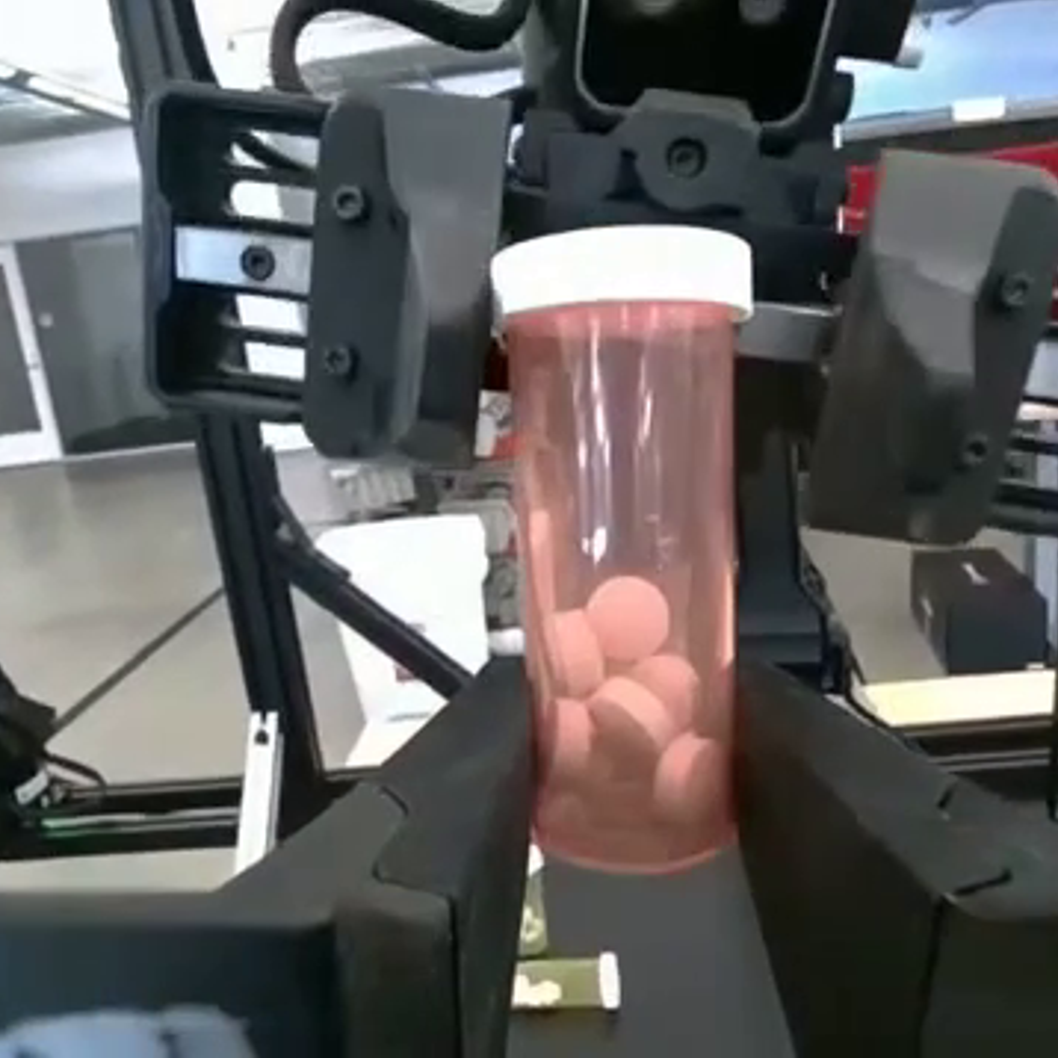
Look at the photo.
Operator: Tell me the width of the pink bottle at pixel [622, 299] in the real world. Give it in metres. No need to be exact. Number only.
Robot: 0.02
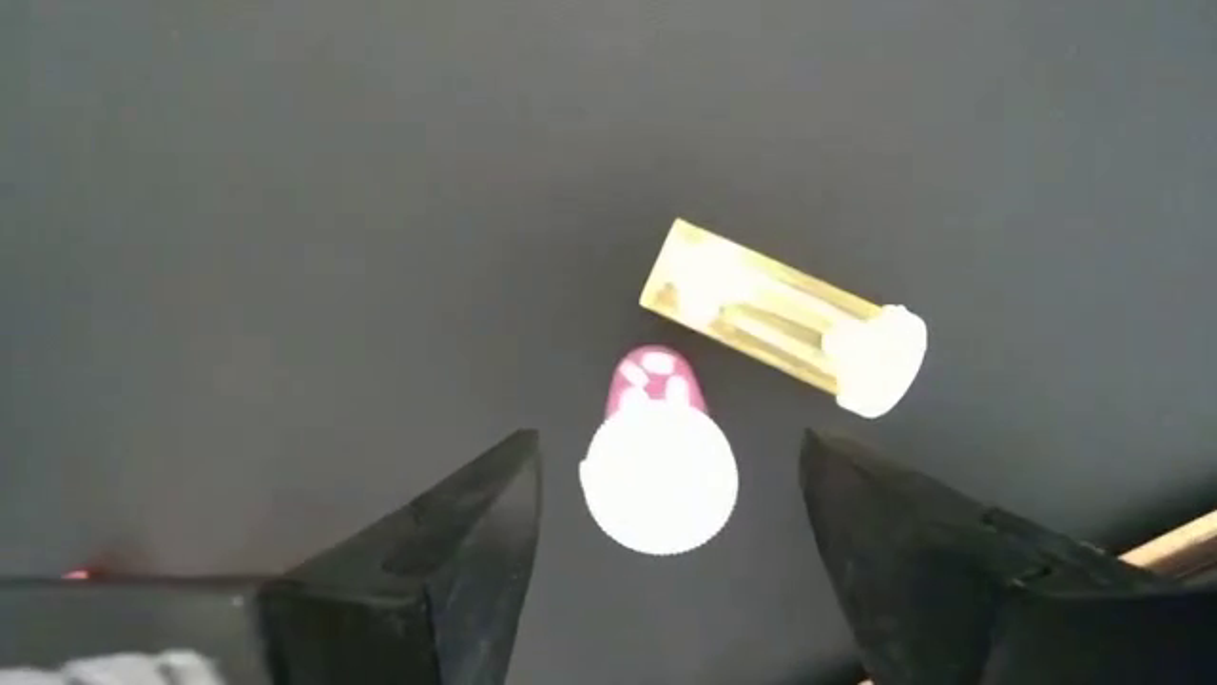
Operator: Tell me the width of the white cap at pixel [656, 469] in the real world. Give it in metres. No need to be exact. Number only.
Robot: 0.03
